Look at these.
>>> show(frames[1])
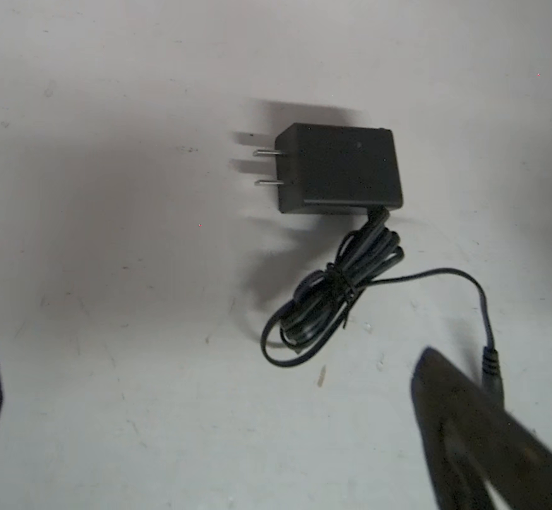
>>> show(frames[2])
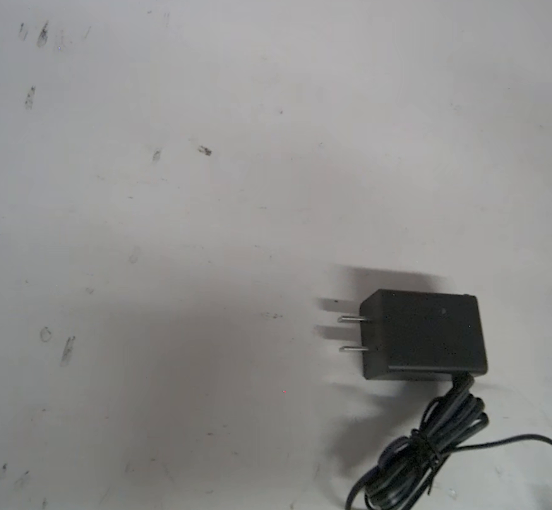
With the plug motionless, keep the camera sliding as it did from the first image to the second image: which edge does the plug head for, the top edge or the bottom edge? The bottom edge
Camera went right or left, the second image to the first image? Right
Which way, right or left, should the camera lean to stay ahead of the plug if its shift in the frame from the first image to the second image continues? Right
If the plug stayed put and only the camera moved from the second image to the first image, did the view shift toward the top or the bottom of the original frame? The bottom
